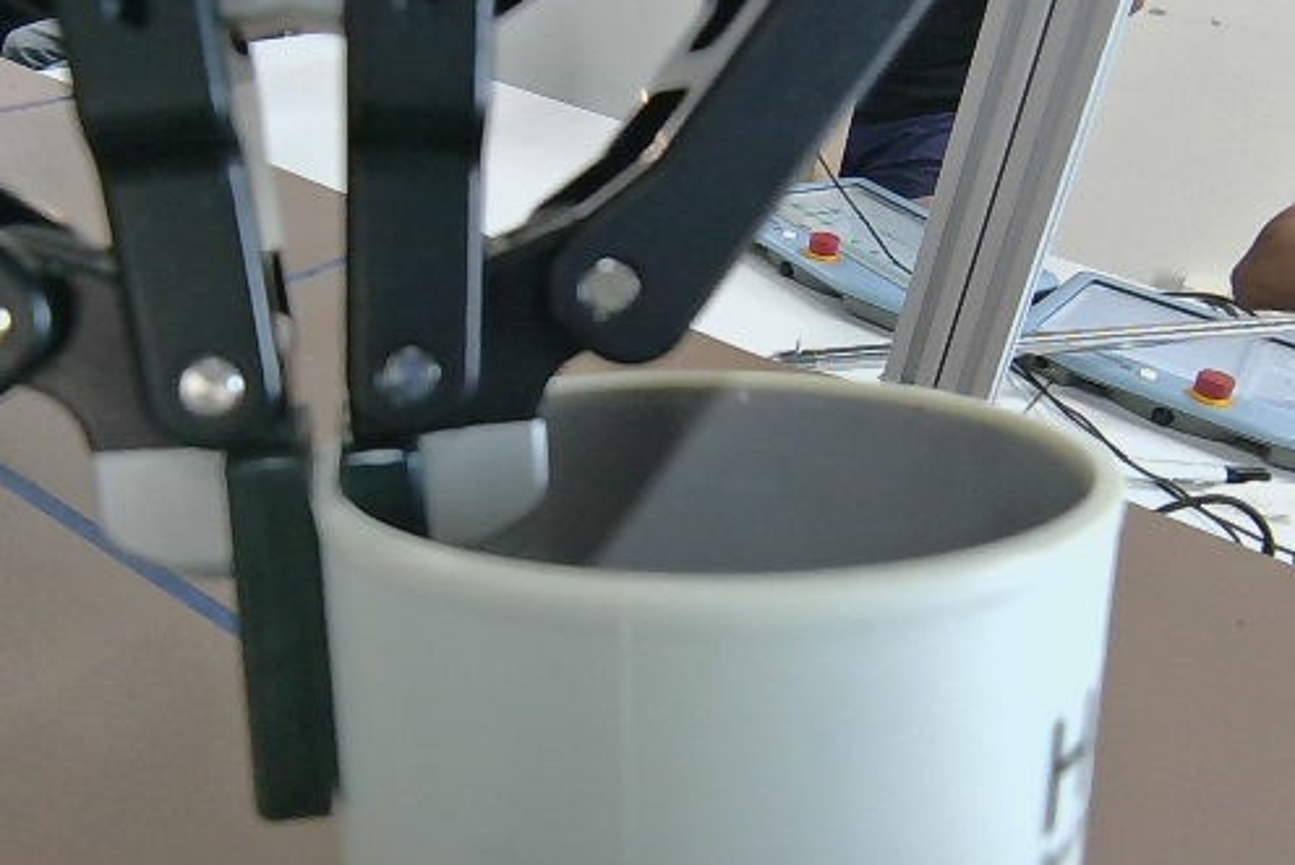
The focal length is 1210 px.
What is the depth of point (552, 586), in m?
0.090
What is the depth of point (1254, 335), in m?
1.077
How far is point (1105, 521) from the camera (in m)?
0.106
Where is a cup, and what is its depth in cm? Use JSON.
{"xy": [716, 756], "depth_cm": 9.0}
